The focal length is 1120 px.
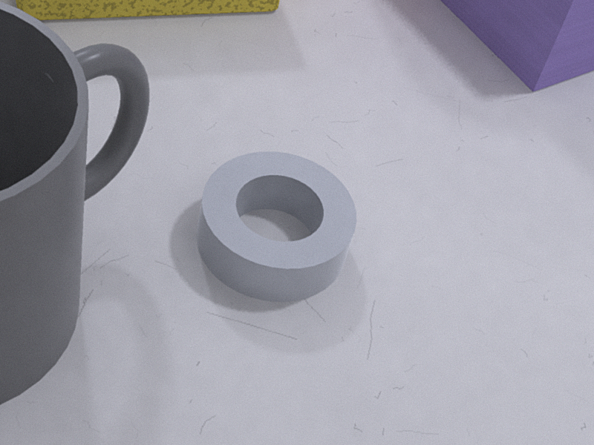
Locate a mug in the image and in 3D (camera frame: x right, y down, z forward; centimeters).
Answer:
(56,188), at (-6.5, -0.9, 30.1)

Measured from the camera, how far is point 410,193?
1.462 ft

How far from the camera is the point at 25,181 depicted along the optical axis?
0.290 m

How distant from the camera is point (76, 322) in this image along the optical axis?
1.240 ft

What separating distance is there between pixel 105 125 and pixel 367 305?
4.99 inches

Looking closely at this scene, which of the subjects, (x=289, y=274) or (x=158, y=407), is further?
(x=289, y=274)

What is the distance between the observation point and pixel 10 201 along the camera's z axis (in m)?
0.286

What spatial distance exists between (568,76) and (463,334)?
0.162 meters

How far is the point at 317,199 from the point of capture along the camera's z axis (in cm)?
41.1

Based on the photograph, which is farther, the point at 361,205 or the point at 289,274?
the point at 361,205

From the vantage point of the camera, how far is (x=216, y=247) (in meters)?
0.391

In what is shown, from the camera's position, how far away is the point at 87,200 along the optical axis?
0.414 meters

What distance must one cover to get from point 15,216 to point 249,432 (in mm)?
114

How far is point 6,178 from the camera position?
38.6 centimetres

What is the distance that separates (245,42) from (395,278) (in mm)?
137

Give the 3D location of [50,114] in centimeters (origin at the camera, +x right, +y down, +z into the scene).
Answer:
(-7.6, -3.4, 34.9)

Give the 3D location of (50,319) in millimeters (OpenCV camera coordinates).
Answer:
(-75, 30, 343)

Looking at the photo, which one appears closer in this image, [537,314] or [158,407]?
[158,407]
